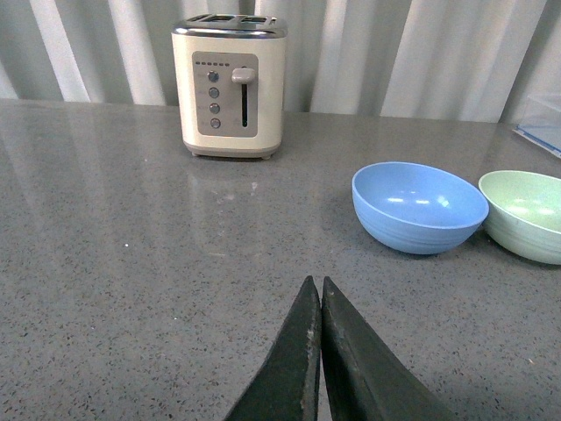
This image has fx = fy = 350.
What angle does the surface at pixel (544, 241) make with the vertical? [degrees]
13°
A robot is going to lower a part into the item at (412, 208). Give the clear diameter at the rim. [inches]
5.0 inches
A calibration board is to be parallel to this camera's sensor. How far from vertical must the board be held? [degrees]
32°
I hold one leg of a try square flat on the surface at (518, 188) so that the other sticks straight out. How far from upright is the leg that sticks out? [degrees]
62°
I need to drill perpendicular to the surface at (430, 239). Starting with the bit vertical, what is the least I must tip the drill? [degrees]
75°
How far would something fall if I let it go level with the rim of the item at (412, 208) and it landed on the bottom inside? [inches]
1.8 inches
